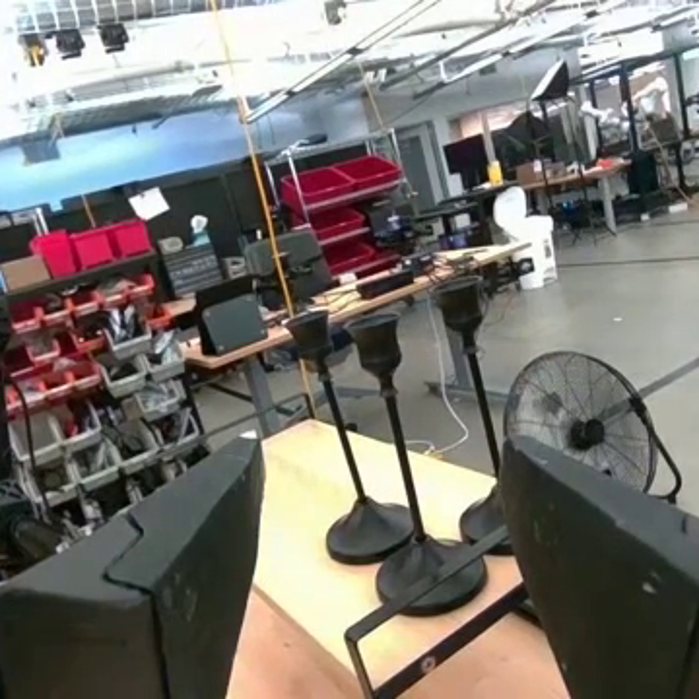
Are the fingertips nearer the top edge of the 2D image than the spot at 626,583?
yes

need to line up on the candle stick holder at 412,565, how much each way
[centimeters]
4.7 cm to the right, then 20.1 cm down

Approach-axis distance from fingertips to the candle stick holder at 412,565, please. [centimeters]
~22.0 cm

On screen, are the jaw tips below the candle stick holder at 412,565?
no

